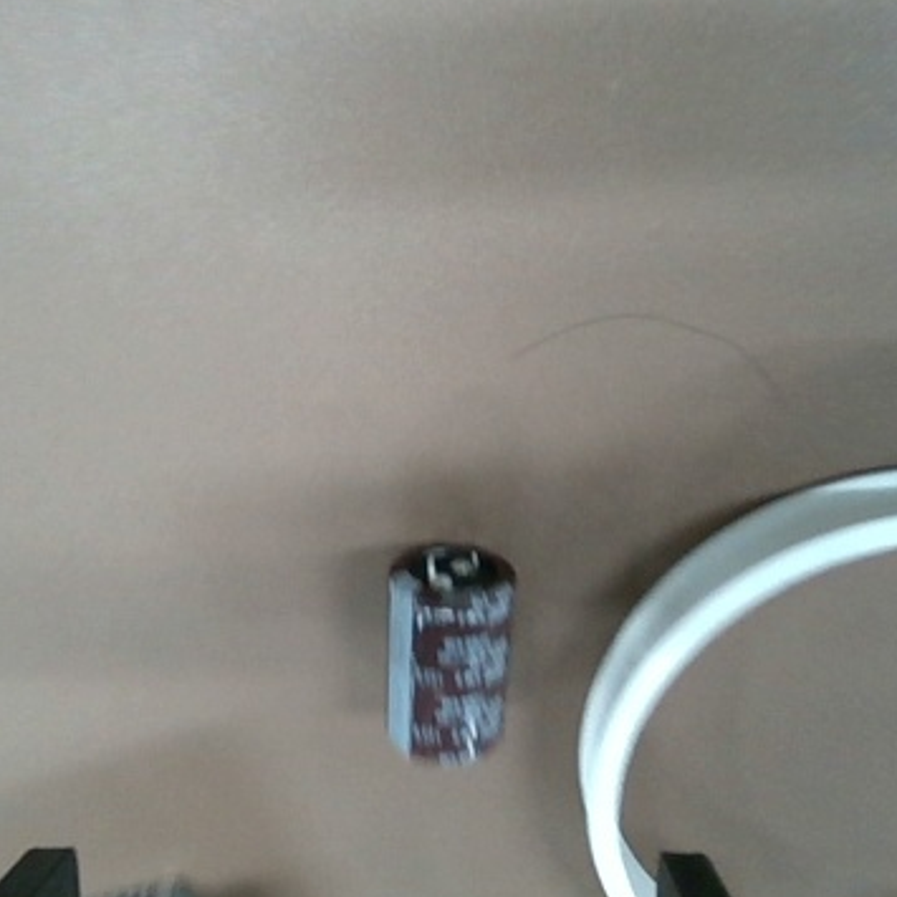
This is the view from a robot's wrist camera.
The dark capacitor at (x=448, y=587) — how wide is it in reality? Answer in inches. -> 1.1 inches
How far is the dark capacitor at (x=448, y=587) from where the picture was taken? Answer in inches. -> 8.8 inches
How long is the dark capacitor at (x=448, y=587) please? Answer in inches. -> 2.1 inches
